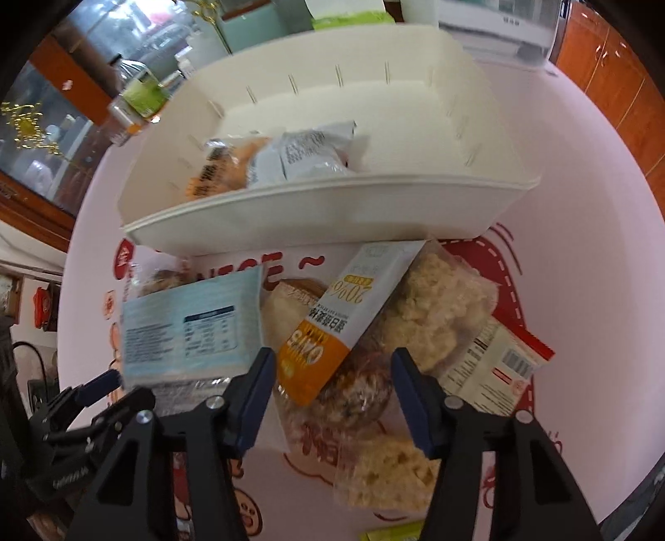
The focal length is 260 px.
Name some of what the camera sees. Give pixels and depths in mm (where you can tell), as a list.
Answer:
- white bin (333, 208): 135 mm
- orange-and-white bar packet (333, 325): 139 mm
- small green packet (391, 535)
- red-edged white packet (499, 366): 135 mm
- large light-blue packet (187, 329): 155 mm

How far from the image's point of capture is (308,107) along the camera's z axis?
0.24 metres

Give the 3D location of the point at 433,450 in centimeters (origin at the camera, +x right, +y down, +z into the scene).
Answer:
(3.1, 5.1, 6.3)

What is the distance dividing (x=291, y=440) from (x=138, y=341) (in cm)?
14.2

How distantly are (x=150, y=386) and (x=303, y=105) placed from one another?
324 mm

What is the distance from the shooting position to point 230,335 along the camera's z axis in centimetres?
15.1

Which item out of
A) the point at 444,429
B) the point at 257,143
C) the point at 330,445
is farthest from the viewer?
the point at 257,143

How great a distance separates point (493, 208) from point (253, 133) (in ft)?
0.86

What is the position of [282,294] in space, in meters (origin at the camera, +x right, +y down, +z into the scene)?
(-0.036, 0.006, 0.178)

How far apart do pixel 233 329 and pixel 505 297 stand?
0.642ft

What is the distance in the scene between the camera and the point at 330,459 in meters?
0.16

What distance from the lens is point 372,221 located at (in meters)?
0.15

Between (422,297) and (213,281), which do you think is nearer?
(422,297)

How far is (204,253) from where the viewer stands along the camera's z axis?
0.21 meters

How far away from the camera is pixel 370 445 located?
13.4cm

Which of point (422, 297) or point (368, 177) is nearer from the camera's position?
point (368, 177)

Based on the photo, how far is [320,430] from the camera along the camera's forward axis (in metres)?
0.16

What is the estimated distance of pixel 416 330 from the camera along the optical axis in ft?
0.47
